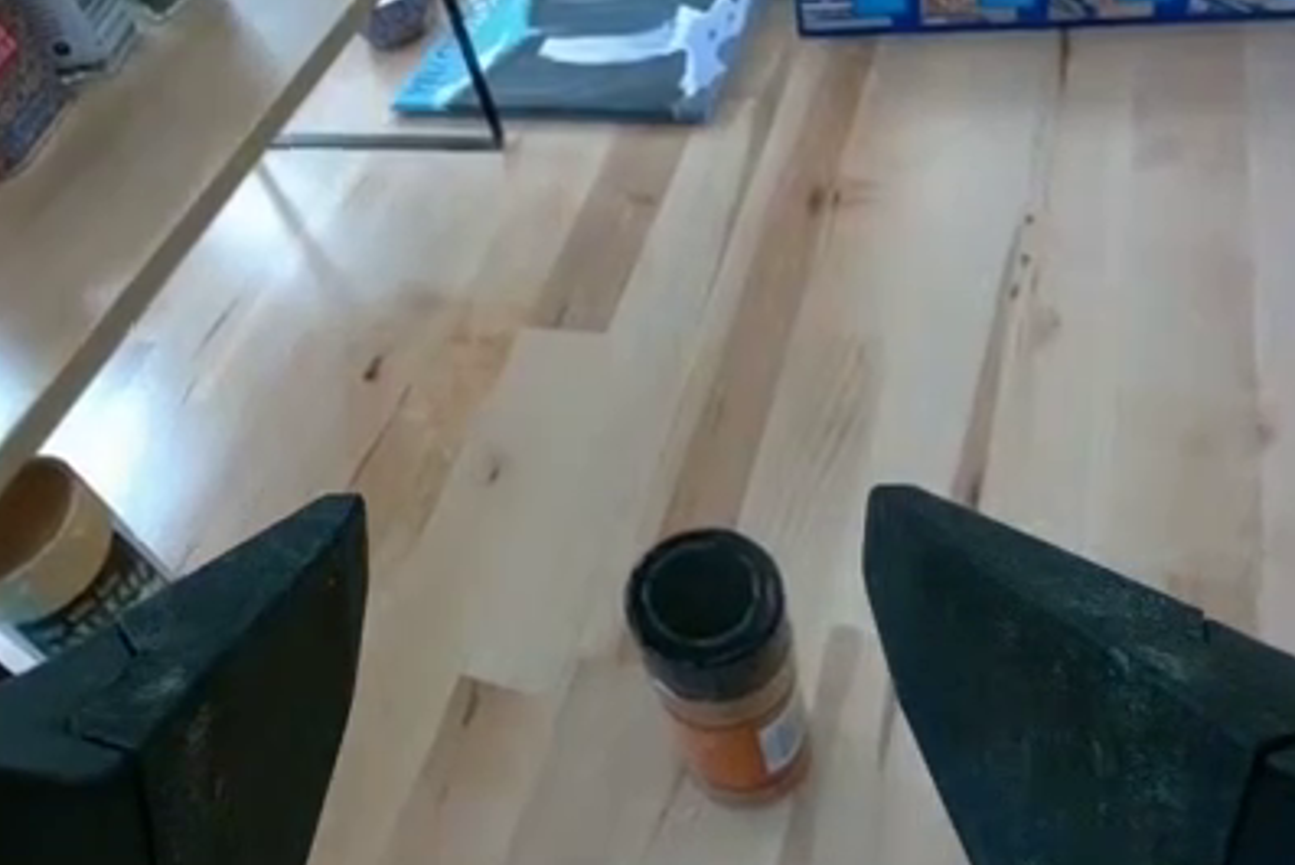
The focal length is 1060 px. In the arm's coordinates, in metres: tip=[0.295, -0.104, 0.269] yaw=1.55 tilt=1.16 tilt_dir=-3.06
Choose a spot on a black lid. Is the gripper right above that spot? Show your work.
Black lid: pixel (719, 664)
Going straight down, the gripper lands: below the picture
Error right in the picture ≈ 0.004 m
Error up in the picture ≈ 0.081 m
Picture right, in the arm's axes = (cos(yaw), sin(yaw)) = (cos(1.55), sin(1.55)) = (0.021, 1.000)
Picture up, in the arm's axes = (-sin(yaw), cos(yaw)) = (-1.000, 0.021)
Move = error right × picture right + error up × picture up = 0.004 × (0.021, 1.000) + 0.081 × (-1.000, 0.021) = (-0.081, 0.006) m
Goal = tip + move = (0.295, -0.104) + (-0.081, 0.006) = (0.214, -0.098) m
Distance to move = √((-0.081)² + 0.006²) = 0.081 m
Lined up (within 0.02 m)? 0.081 ≥ 0.02, so no
